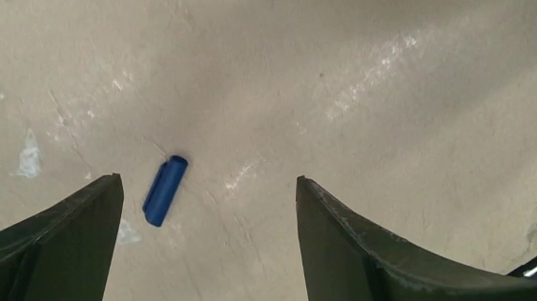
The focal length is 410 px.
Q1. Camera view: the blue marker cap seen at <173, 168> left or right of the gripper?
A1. left

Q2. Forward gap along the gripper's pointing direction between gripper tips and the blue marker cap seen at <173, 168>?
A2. 2.0 in

